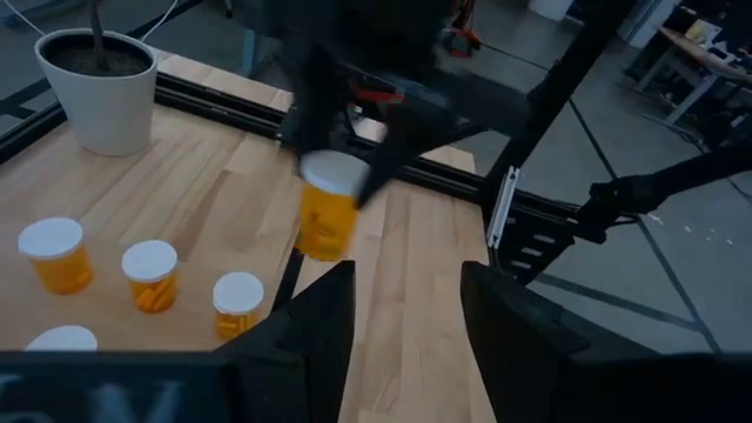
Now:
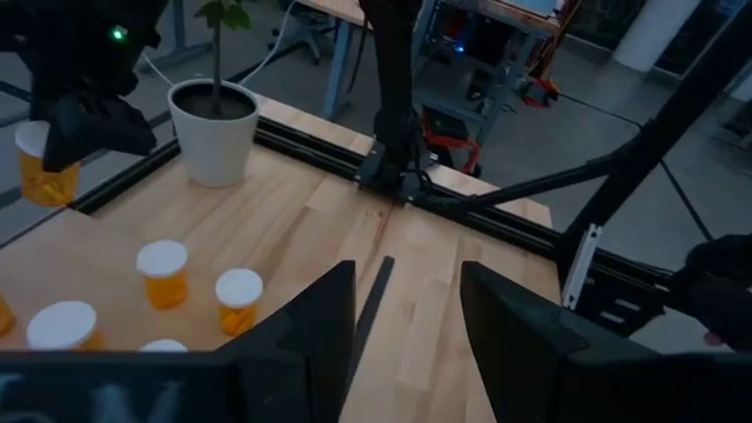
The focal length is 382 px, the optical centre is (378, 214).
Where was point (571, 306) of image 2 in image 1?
[495, 244]
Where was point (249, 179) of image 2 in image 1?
[156, 144]
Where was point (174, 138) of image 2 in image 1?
[56, 101]
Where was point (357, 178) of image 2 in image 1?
[279, 136]
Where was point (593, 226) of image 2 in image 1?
[512, 168]
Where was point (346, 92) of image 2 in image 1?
[264, 46]
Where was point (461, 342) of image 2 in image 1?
[395, 292]
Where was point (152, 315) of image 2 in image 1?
[50, 302]
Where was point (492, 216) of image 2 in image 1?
[420, 166]
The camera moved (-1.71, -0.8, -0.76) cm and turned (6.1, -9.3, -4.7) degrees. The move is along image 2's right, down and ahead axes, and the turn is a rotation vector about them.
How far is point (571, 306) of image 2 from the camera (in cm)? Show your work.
In image 1: (495, 244)
Lens distortion: small
With the camera's turn undone = (495, 244) rotated by (-6.1, 9.3, 4.7) degrees = (565, 302)
Parallax in x = 565 - 571 = -6 px, too small to triangulate
Depth ≈ 66.1 cm
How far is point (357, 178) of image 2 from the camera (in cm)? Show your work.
In image 1: (279, 136)
Lens distortion: small
With the camera's turn undone = (279, 136) rotated by (-6.1, 9.3, 4.7) degrees = (349, 174)
Parallax in x = 349 - 357 = -8 px, too small to triangulate
Depth ≈ 74.5 cm
